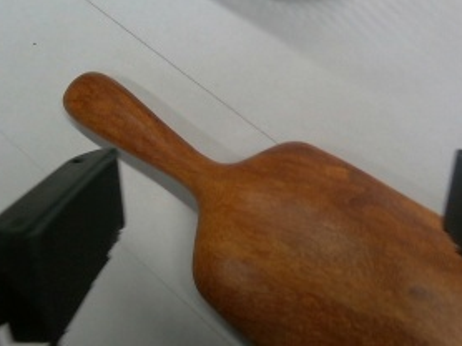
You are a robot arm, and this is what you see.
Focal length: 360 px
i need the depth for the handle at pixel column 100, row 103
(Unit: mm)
about 185 mm
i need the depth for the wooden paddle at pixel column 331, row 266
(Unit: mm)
about 135 mm
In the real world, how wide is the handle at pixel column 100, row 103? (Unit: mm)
about 22 mm
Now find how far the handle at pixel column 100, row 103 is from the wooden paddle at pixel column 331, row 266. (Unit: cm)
about 13.5 cm
